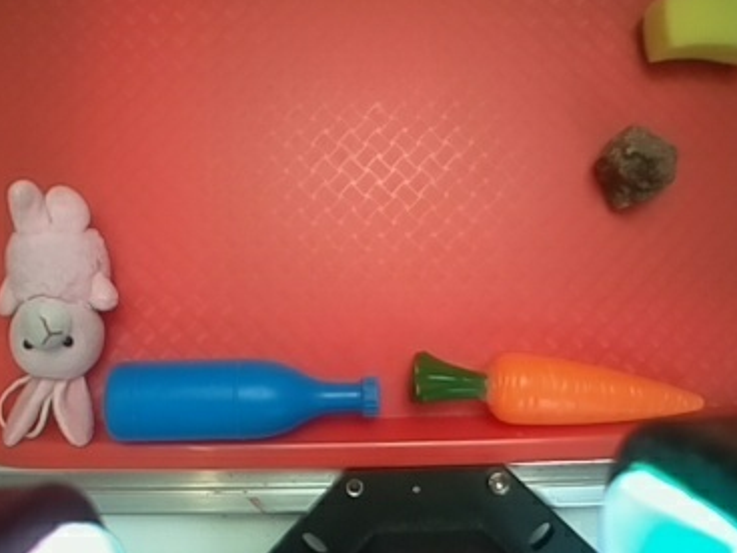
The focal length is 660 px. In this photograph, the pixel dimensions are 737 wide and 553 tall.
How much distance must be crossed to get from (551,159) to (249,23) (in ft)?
0.495

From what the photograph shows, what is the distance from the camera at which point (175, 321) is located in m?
0.287

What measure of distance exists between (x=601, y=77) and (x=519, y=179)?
6.3 centimetres

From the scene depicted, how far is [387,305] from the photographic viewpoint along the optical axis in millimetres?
289

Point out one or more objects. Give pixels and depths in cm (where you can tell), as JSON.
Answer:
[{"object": "sponge", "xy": [713, 13], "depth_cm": 28.5}, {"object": "rock", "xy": [635, 169]}]

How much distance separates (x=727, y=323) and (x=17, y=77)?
0.341 metres

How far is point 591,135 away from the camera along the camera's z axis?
29.9 centimetres

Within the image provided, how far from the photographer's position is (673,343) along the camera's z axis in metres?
0.288

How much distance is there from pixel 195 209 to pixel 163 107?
0.162ft

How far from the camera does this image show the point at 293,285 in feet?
0.950

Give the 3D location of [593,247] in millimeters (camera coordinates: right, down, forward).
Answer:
(100, -13, 293)

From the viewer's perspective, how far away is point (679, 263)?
29.2 centimetres

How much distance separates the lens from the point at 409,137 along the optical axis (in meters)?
0.299

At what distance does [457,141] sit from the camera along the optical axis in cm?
29.9

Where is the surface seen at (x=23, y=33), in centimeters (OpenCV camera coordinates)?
(-16.0, -11.3, 30.0)
